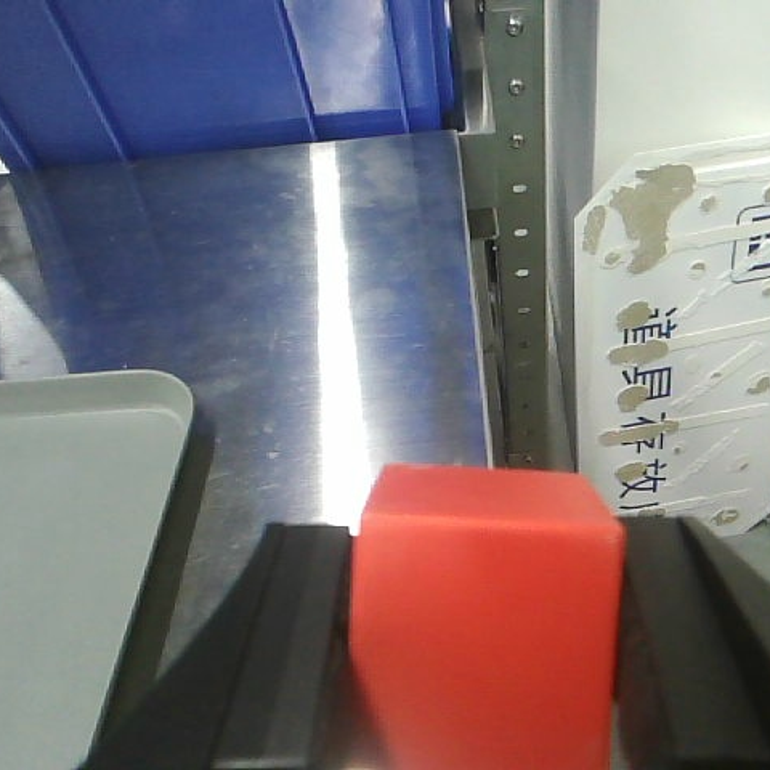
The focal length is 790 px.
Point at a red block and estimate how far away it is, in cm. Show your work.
Location: (488, 570)
Opposite edges: (352, 615), (615, 625)
Span in the image = √((615 − 352)² + (625 − 615)²) = 263 px
Actual span ≈ 3.0 cm
Distance = focal length × actual span / span in the image = 790 × 3.0 / 263 = 9.0 cm
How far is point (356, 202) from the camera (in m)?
0.490
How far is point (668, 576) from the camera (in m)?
0.095
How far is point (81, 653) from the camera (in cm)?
28.3
